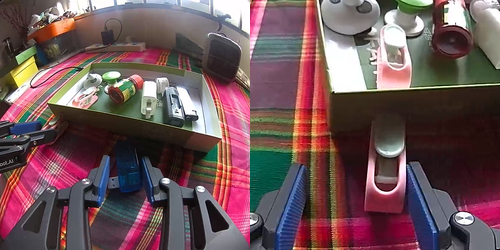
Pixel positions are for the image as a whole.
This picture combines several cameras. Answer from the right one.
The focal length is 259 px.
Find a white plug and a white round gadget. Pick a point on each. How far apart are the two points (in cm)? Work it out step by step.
White plug: at (499, 35), depth: about 17.4 cm
White round gadget: at (350, 12), depth: about 18.2 cm
Difference in the image plane: about 11.7 cm
Depth difference = 18.2 - 17.4 = 0.8 cm
Distance = sqrt(difference in the image plane^2 + depth difference^2) = sqrt(11.7^2 + 0.8^2) = 11.7 cm
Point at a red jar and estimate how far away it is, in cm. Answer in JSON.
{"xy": [451, 25], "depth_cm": 16.4}
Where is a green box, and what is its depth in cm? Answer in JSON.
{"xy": [459, 90], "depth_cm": 12.7}
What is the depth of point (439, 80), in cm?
17.4
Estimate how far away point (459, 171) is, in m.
0.139
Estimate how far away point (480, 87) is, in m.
0.128
